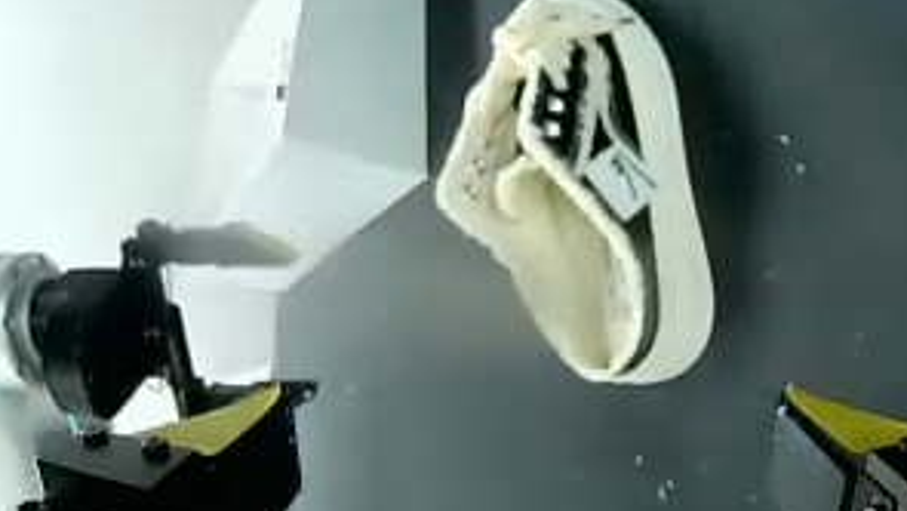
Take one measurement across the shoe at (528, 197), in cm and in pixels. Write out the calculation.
Physical size: about 13.2 cm
Edge pixels: (444, 214), (686, 168)
Apparent size = sqrt((686 - 444)^2 + (214 - 168)^2) = 246 px
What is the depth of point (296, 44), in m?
0.536
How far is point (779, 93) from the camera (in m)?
0.317
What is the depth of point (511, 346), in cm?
43.3
